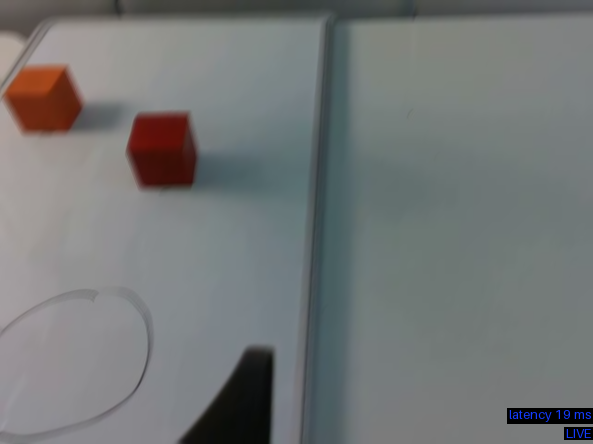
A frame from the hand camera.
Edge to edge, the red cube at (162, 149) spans 68 mm.
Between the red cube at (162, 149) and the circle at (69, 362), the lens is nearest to the circle.
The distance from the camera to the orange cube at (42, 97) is 576 mm.
